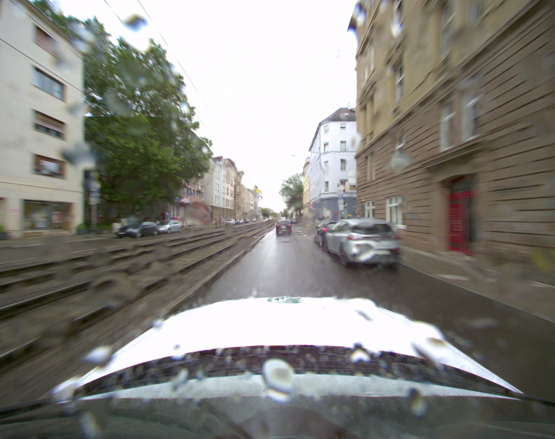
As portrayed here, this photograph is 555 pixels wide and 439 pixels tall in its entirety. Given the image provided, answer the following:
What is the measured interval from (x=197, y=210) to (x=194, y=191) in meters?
5.66

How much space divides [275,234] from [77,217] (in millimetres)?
18057

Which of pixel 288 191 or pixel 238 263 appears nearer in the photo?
pixel 238 263

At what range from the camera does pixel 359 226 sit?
6.63m

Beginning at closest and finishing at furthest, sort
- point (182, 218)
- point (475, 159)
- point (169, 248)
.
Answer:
point (475, 159), point (169, 248), point (182, 218)

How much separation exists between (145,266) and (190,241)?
8.92m

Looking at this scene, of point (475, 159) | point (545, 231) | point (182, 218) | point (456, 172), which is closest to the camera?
point (545, 231)

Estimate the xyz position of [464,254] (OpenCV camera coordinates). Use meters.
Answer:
(6.52, 1.27, 7.41)

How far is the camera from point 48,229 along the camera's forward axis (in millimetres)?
16587

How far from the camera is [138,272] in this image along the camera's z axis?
605 cm

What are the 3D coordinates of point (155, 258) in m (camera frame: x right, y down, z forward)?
(-4.87, 1.54, 8.06)

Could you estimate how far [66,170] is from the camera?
58.1ft

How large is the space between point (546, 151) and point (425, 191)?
13.8 ft

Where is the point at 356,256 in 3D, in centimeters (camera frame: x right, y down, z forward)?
(224, 112, 623)

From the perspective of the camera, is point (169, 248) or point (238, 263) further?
point (169, 248)

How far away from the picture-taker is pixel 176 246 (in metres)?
11.4

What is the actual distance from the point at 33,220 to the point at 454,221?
27779 mm

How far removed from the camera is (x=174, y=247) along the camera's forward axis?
11.2 m

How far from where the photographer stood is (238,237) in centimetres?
1772

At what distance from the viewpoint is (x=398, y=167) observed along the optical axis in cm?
1158

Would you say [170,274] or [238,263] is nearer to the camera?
[170,274]

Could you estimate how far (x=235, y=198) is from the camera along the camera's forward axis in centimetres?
7164

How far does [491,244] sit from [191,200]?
135 ft
